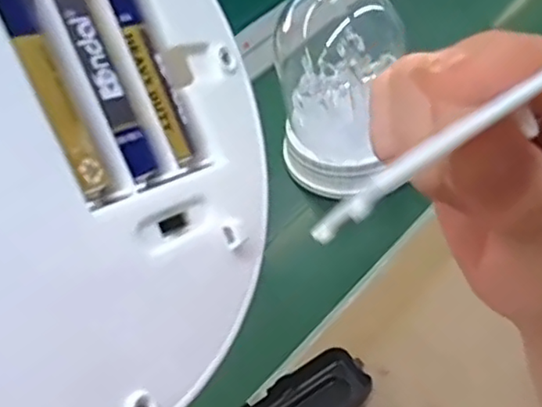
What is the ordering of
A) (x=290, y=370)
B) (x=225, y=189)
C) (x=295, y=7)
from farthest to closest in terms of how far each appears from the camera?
(x=295, y=7) → (x=290, y=370) → (x=225, y=189)

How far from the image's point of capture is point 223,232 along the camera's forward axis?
0.584 feet

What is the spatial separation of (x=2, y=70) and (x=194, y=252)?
0.190 feet

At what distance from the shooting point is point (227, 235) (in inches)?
7.03

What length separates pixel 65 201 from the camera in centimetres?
14.7

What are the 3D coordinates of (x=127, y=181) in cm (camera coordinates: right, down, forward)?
(-3.4, -0.5, 16.2)

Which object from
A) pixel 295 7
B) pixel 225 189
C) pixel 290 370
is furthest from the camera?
pixel 295 7

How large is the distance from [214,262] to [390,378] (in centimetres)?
35.5

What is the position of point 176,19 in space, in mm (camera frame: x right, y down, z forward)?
(-24, -50, 185)

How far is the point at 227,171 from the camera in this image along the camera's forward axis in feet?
0.611

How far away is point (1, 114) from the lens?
0.462 feet

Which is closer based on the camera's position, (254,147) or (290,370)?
(254,147)

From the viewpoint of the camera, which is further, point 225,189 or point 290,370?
point 290,370

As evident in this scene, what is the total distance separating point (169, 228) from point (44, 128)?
3.7 centimetres

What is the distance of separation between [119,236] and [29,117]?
3.1 centimetres

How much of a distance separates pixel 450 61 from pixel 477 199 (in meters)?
0.038

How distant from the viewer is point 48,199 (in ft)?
0.476

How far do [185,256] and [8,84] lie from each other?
54 millimetres

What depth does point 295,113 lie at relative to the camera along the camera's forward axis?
0.643 meters

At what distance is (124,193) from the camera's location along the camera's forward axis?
0.162 metres

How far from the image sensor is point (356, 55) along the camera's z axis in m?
0.571

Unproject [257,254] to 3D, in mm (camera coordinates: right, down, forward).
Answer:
(-3, 15, 186)
